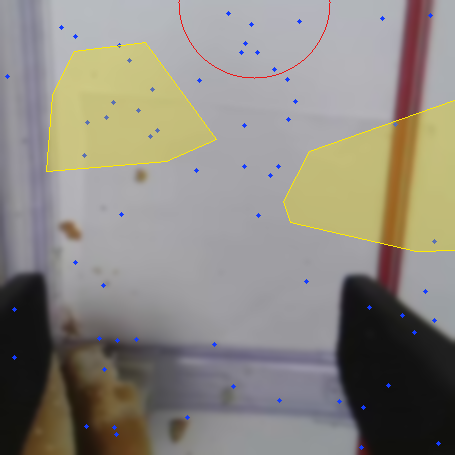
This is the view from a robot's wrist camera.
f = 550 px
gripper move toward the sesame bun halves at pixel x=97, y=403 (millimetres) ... left 37; down 88; forward 65
